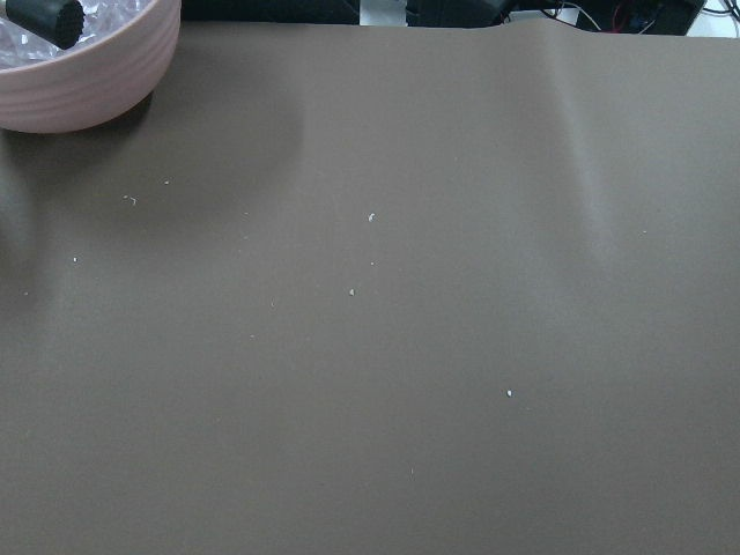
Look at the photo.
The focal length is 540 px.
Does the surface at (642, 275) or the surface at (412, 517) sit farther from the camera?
The surface at (642, 275).
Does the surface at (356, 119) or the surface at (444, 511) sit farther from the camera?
The surface at (356, 119).
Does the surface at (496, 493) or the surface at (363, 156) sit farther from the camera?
The surface at (363, 156).
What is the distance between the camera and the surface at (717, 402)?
~31.9 cm.
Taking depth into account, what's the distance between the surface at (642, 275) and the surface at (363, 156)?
~21.1 cm.
